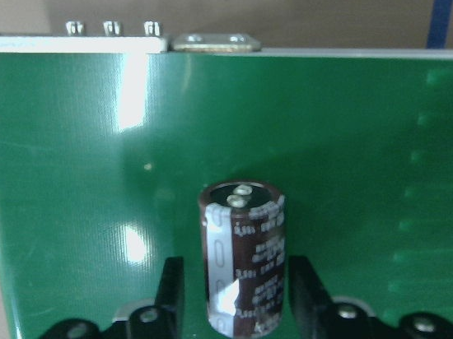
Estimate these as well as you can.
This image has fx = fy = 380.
- Find: distance between gripper tips and the capacitor at pixel (240,211). I need it in cm.
- 5 cm
